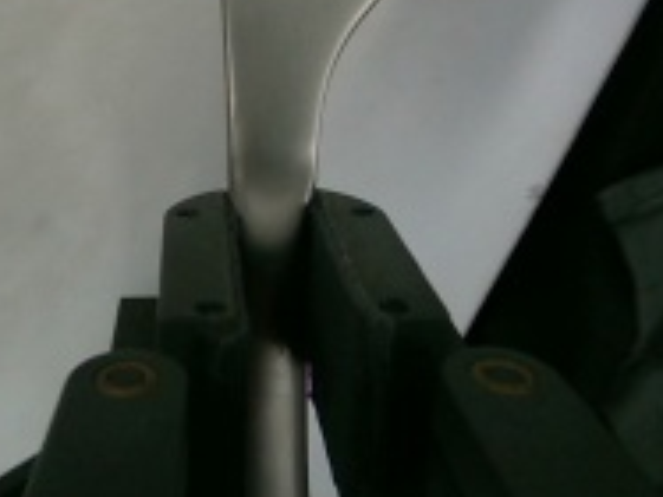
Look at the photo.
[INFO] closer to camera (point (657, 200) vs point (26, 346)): point (26, 346)
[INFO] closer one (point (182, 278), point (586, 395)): point (182, 278)
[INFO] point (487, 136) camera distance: 171 mm
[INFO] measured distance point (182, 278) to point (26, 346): 68 mm
